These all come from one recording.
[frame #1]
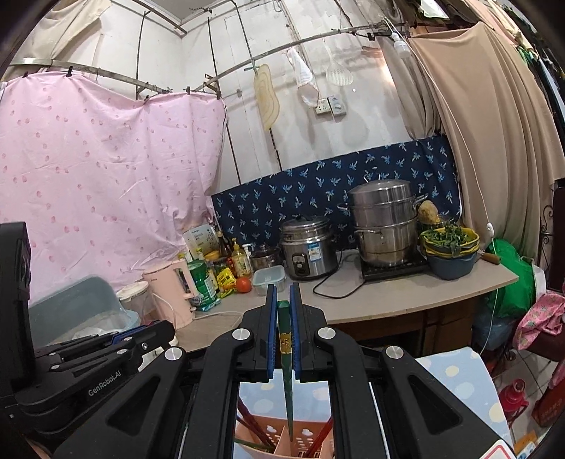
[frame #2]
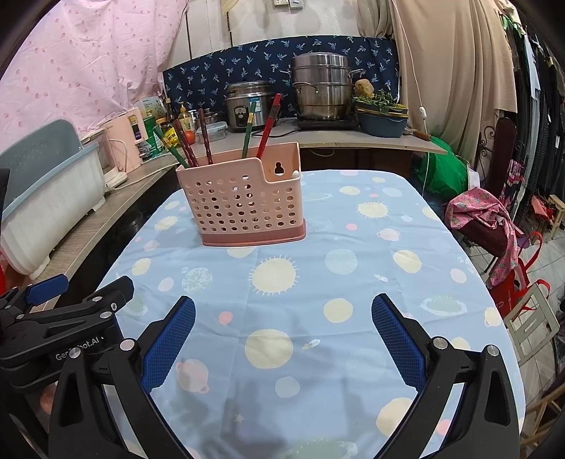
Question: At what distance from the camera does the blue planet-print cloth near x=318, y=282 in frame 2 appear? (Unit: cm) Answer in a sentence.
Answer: I'd estimate 28.4 cm.

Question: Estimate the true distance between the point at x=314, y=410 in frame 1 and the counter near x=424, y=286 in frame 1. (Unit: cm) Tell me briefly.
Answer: approx 56.2 cm

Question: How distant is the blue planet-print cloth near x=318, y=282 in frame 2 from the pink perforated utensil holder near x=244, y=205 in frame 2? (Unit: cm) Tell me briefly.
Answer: 15.5 cm or so.

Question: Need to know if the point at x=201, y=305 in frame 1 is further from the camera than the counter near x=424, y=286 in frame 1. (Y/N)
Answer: Y.

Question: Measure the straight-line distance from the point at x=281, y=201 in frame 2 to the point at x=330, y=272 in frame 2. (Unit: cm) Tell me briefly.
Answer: Somewhere around 12.3 cm.

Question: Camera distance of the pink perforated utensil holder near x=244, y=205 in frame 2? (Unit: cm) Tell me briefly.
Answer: Estimated at 32.0 cm.

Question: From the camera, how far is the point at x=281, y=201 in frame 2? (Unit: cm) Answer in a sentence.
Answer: It's 31.8 cm away.

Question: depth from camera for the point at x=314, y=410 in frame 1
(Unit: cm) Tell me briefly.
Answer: Roughly 35.9 cm.

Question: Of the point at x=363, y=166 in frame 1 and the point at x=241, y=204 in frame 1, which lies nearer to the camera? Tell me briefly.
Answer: The point at x=363, y=166 in frame 1, I think.

